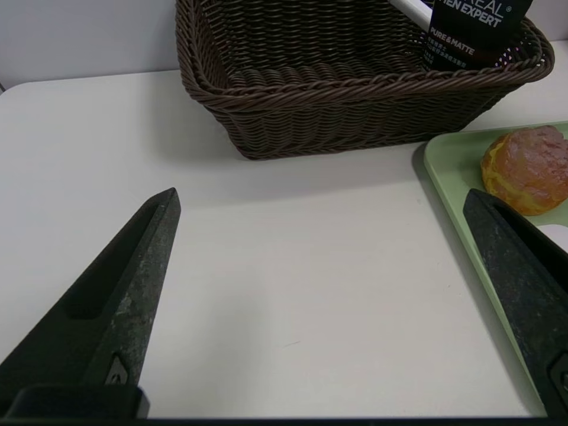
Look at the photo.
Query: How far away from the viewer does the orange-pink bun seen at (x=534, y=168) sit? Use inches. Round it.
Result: Approximately 11 in.
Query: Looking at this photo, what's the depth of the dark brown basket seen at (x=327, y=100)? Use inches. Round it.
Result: Approximately 11 in.
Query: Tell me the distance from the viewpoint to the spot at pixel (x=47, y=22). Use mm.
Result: Approximately 389 mm.
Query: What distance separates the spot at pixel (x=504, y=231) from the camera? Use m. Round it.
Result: Approximately 0.10 m.
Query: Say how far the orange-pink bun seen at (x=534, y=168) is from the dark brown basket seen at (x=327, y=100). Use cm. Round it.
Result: Approximately 17 cm.
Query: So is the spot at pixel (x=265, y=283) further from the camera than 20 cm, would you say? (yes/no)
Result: Yes.
